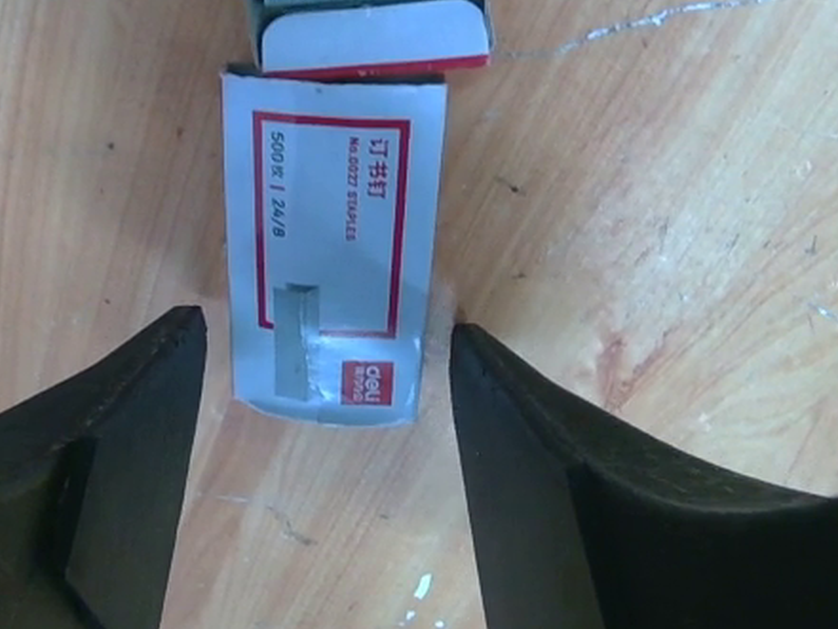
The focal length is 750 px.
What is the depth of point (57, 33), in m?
0.14
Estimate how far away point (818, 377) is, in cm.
14.3
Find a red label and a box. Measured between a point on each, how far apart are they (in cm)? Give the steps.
Red label: at (363, 381), depth ≈ 14.4 cm
Box: at (335, 164), depth ≈ 12.6 cm
Difference in the image plane ≈ 4.1 cm
Depth difference = 14.4 − 12.6 = 1.8 cm
Total distance = √(difference in the image plane² + depth difference²) = √(4.1² + 1.8²) = 4.5 cm
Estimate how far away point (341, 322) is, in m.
0.14
